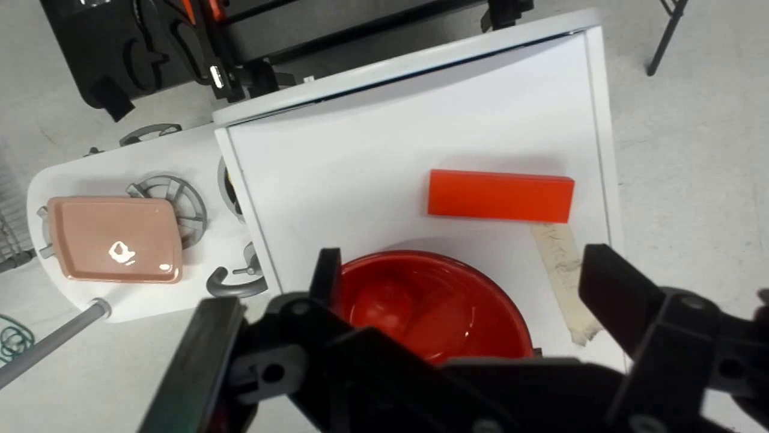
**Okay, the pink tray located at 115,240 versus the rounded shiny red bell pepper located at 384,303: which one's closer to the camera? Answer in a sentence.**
Weighing the pink tray located at 115,240 against the rounded shiny red bell pepper located at 384,303 for camera distance, the nearer is the rounded shiny red bell pepper.

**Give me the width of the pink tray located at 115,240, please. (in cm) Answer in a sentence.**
The estimated width of the pink tray located at 115,240 is 15.1 centimetres.

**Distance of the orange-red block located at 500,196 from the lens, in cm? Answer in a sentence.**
Measured from the camera, the orange-red block located at 500,196 is 29.0 centimetres away.

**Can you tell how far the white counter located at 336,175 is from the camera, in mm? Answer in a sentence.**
The distance from the camera to the white counter located at 336,175 is 310 millimetres.

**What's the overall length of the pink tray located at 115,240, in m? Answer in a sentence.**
The longest side of the pink tray located at 115,240 is approximately 0.222 metres.

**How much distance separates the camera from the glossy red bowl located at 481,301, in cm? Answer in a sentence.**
The range from the camera to the glossy red bowl located at 481,301 is 29.1 centimetres.

